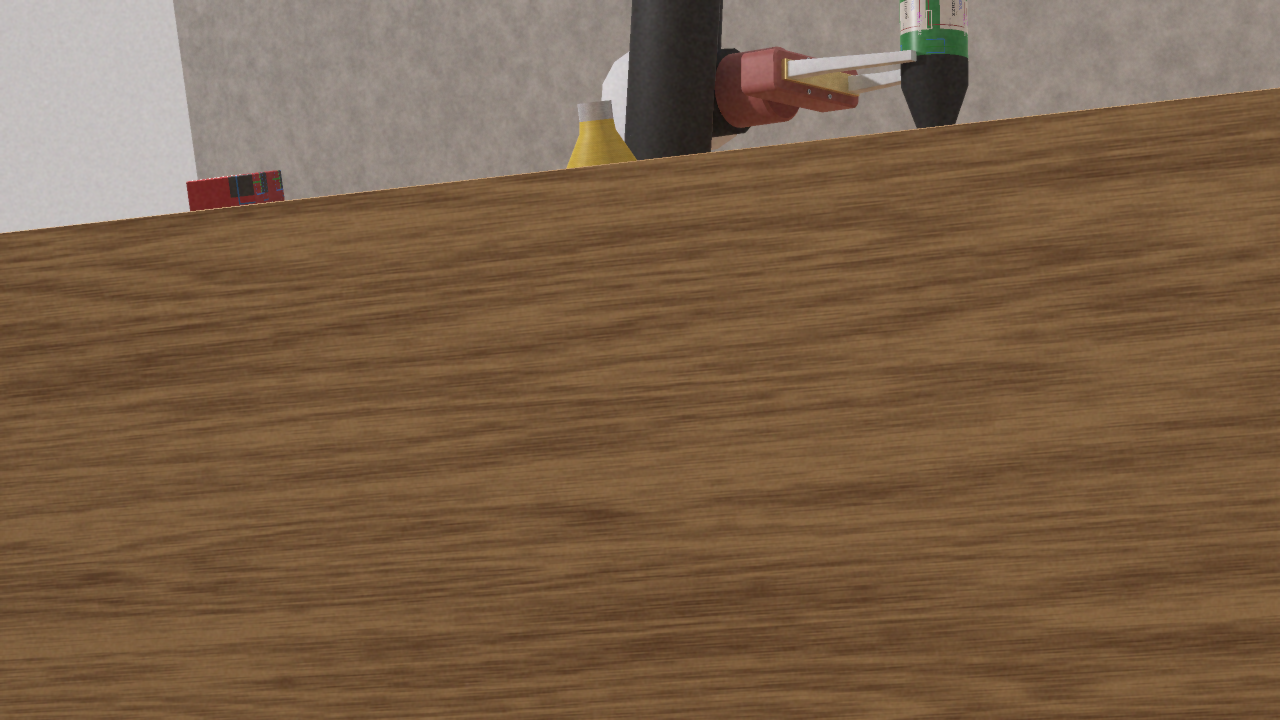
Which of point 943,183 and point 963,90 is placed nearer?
point 943,183

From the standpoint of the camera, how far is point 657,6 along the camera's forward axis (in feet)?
6.664

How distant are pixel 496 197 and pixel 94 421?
11.84 inches

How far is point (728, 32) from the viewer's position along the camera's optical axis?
5.551 m

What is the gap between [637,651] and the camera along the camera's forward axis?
1.324 metres

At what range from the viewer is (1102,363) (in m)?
1.239

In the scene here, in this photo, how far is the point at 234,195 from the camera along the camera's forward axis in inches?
74.84

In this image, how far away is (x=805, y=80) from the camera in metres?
2.024

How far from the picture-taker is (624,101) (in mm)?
2115

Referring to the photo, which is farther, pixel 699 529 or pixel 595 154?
pixel 595 154

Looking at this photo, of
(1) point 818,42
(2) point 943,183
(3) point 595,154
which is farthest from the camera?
(1) point 818,42

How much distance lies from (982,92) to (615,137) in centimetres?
325.5

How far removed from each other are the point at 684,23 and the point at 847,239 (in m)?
0.809

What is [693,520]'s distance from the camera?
4.283 ft

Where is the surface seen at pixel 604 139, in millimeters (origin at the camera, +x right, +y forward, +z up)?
(-31, 1924, 192)

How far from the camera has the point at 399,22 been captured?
6.403 metres

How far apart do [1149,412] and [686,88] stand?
887 millimetres

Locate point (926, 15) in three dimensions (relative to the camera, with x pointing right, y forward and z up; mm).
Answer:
(252, 1946, 303)

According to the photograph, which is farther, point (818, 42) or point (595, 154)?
point (818, 42)

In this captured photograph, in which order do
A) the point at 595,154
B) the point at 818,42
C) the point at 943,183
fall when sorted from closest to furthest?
1. the point at 943,183
2. the point at 595,154
3. the point at 818,42

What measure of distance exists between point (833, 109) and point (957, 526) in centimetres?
90.0

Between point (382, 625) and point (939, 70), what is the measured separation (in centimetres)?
83.2

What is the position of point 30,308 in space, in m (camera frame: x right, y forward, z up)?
(-0.382, 1.386, 0.032)
